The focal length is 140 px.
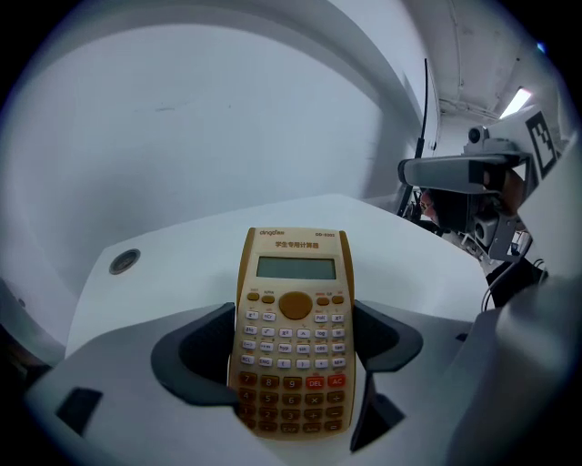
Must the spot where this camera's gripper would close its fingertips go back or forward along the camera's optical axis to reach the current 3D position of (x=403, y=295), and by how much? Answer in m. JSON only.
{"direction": "forward", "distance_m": 0.052}

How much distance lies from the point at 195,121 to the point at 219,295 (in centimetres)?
42.8

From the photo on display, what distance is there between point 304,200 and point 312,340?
17.60 inches

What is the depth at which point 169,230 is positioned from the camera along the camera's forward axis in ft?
0.802

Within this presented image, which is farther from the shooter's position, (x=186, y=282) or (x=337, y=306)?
(x=186, y=282)

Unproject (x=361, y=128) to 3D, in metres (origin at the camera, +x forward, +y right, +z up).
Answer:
(0.656, 0.418, 0.619)

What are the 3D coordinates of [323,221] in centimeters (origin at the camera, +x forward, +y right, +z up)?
(34.9, 8.1, 2.7)

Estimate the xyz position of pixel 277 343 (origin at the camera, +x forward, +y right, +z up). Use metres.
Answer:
(0.077, -0.009, -0.075)

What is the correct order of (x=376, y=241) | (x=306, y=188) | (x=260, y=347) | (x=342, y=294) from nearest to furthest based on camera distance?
(x=260, y=347) < (x=342, y=294) < (x=376, y=241) < (x=306, y=188)

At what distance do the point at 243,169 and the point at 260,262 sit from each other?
410 mm

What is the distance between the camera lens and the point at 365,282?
18.4 centimetres

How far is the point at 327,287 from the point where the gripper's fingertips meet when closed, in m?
0.025

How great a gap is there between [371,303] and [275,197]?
1.674 feet

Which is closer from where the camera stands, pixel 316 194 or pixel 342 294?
pixel 342 294

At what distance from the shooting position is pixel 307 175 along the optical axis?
1.933 ft

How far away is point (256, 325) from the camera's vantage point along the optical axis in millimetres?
83

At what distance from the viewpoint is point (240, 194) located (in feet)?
1.474

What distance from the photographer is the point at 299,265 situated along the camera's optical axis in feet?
0.343

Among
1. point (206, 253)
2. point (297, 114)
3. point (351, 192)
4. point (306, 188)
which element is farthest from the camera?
point (351, 192)

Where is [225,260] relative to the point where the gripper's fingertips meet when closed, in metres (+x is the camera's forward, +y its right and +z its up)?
(0.091, -0.111, 0.008)

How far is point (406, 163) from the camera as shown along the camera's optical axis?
9.6 centimetres

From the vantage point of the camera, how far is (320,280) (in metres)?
0.100

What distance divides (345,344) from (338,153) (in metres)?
0.778

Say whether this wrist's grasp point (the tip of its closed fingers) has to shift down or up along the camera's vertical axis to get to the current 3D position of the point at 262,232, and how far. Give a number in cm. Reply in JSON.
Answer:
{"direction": "up", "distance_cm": 5.3}

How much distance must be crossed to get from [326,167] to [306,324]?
69.1cm

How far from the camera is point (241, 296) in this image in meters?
0.094

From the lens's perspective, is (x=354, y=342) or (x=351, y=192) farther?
(x=351, y=192)
